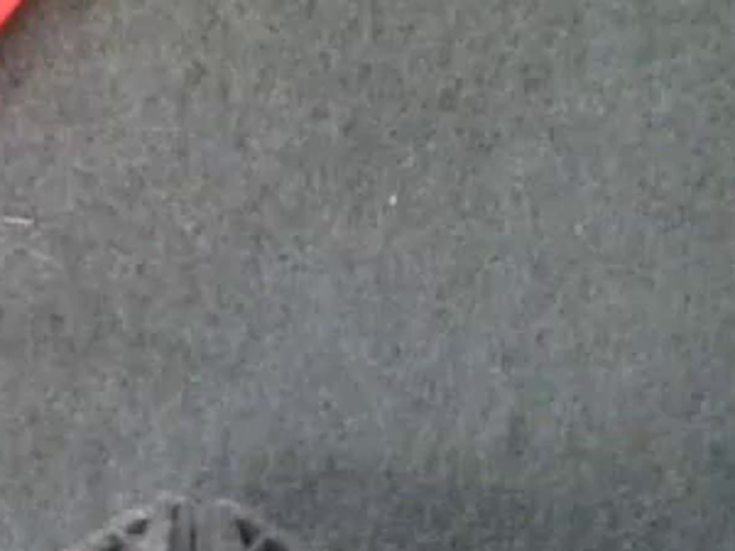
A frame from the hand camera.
Q1. What is the distance between the camera and point (x=13, y=211) in cm? No need to be exact. Say it as you would aloud.
A1. Fourteen centimetres.

Q2. Depth estimate for point (x=655, y=299), please. In cm, please. No need to be exact. Say it as you would aloud.
A2. Fourteen centimetres.

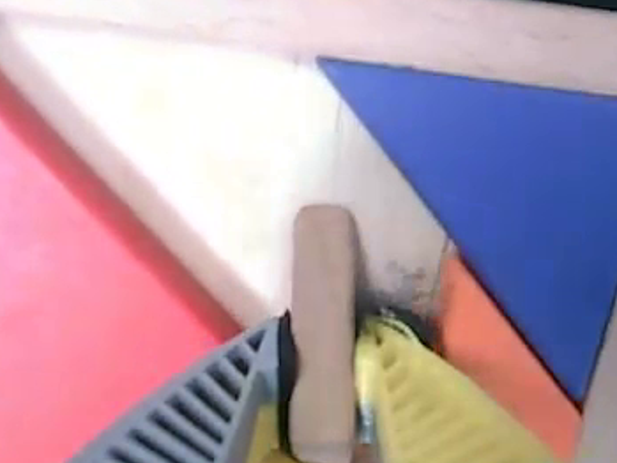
Q3. What is the distance between the camera and point (x=195, y=326) in cm? No need to be exact. Say it as you would aloud.
A3. Twelve centimetres.

Q4. Depth estimate for point (x=292, y=96), please. In cm, please. No need to be exact. Say it as you would aloud.
A4. Eleven centimetres.

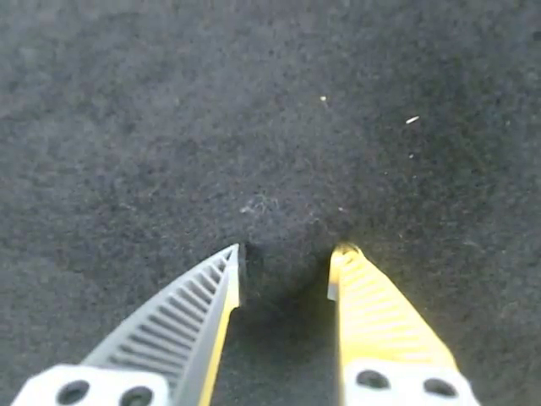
Q5. What is the distance between the camera and point (x=303, y=251) in cm? No need to be exact. Say it as you would aloud.
A5. Twelve centimetres.

Q6. Depth estimate for point (x=327, y=35), please. In cm, please. No need to be exact. Say it as you would aloud.
A6. Nine centimetres.

